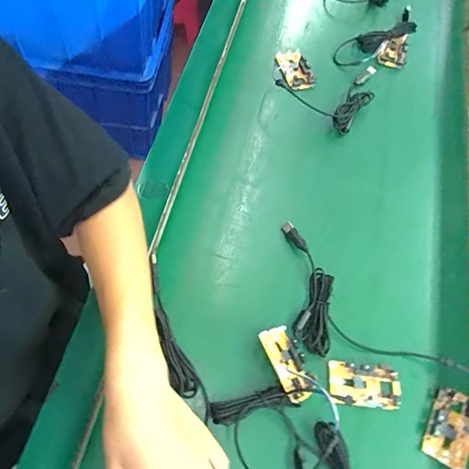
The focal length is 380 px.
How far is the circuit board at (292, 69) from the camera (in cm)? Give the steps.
Endpoints: (286, 51), (305, 89)
Physical size ≈ 7.1 cm
Size in pixels = √((305 − 286)² + (89 − 51)²) = 42 px
Distance from the camera = focal length × physical size ÷ size in pixels = 380 × 7.1 ÷ 42 = 64.2 cm
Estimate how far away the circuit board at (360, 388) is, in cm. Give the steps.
Endpoints: (328, 381), (401, 390)
Physical size ≈ 8.3 cm
Size in pixels = √((401 − 328)² + (390 − 381)²) = 74 px
Distance from the camera = focal length × physical size ÷ size in pixels = 380 × 8.3 ÷ 74 = 42.6 cm
